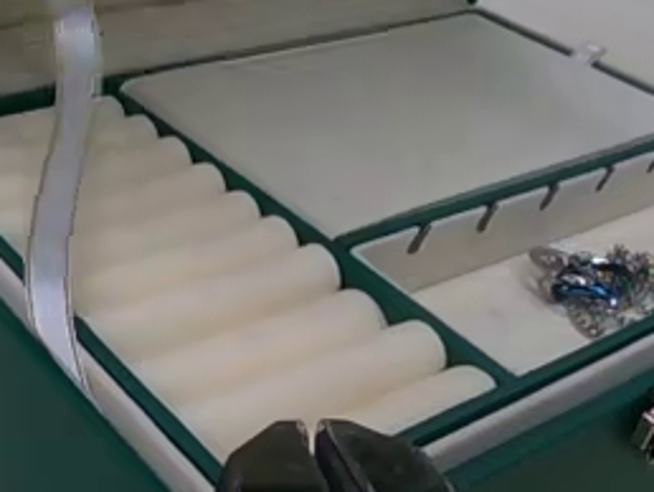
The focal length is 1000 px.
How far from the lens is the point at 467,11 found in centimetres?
37.6

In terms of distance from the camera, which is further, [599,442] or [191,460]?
[599,442]

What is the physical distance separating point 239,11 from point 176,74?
5.0cm

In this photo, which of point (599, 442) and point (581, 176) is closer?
point (599, 442)

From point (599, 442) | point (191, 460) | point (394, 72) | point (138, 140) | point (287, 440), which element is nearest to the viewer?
point (287, 440)

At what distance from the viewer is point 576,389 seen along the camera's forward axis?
193 millimetres

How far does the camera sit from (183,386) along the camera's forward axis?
0.588 feet

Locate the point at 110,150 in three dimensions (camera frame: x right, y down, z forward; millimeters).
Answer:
(-54, -24, 251)

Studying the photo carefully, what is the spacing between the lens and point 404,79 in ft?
1.025

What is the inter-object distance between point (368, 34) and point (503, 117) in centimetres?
6.3

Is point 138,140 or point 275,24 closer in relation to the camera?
point 138,140

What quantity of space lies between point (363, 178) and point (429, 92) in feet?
0.199

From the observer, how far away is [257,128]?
272mm

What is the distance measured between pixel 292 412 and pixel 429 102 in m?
0.144

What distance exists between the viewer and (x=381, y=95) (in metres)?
0.301

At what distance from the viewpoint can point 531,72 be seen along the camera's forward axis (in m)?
0.334

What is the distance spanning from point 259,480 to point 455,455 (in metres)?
0.102

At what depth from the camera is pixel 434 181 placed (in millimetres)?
263

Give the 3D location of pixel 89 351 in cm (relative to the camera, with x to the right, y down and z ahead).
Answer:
(-4.3, 1.9, 17.8)

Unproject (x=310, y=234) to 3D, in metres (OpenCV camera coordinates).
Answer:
(-0.004, -0.002, 0.231)

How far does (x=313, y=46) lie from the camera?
323 mm

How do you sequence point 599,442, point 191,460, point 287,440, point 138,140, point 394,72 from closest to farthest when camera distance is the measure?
point 287,440 → point 191,460 → point 599,442 → point 138,140 → point 394,72

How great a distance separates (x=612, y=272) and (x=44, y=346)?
14.7cm
